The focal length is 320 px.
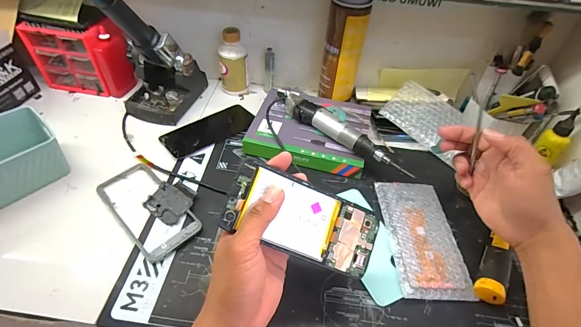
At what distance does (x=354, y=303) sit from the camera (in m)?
0.377

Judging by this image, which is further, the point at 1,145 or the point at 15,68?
the point at 15,68

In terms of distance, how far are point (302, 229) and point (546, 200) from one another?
0.784 feet

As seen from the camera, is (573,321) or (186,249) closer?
(573,321)

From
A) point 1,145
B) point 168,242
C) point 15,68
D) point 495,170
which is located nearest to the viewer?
point 495,170

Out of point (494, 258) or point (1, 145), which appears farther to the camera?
point (1, 145)

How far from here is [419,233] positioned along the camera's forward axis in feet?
1.421

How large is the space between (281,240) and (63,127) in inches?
18.64

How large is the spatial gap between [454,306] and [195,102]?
525mm

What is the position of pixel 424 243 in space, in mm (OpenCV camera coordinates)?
(174, 104, 422)

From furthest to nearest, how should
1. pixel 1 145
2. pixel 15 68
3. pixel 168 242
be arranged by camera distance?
pixel 15 68
pixel 1 145
pixel 168 242

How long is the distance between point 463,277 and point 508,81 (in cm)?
33.3

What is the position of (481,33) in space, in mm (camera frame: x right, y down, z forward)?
(313, -212, 530)

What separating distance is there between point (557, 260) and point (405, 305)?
0.157 m

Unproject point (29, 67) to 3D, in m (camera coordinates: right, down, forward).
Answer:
(-0.469, -0.171, 0.582)

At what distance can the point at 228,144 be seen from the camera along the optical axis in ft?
1.770

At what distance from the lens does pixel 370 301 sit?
37.8 centimetres

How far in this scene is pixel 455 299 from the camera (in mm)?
380

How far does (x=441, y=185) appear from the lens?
50.2 cm

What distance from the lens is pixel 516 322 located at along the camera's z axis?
1.214ft

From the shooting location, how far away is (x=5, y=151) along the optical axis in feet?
1.522

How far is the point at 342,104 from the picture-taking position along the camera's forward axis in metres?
0.593

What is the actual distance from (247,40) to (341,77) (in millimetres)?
186
